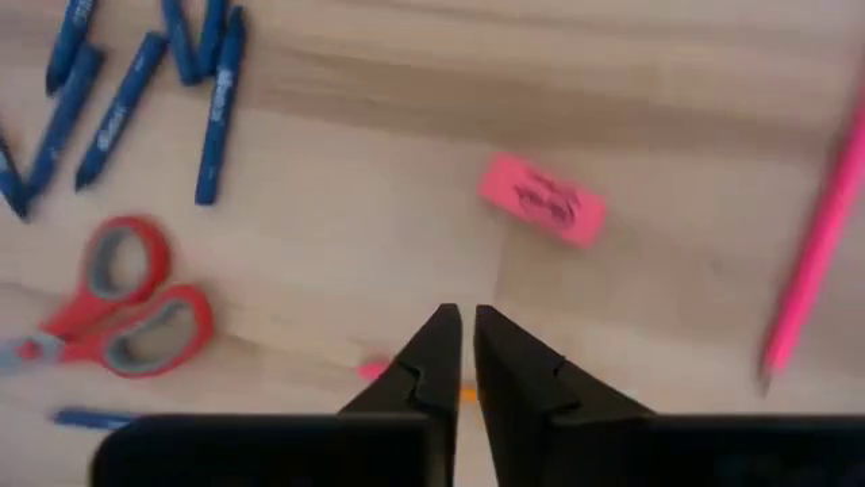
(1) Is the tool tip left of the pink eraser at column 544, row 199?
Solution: Yep
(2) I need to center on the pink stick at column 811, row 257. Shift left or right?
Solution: Right
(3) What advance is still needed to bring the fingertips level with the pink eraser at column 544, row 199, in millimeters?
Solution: 79 millimeters
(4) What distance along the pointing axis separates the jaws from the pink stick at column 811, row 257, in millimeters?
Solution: 58 millimeters
